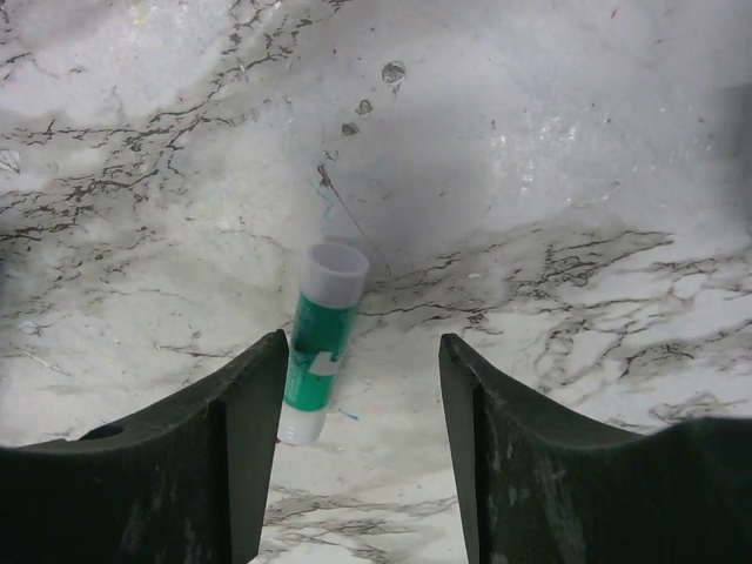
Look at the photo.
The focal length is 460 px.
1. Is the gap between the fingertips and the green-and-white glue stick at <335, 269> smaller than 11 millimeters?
no
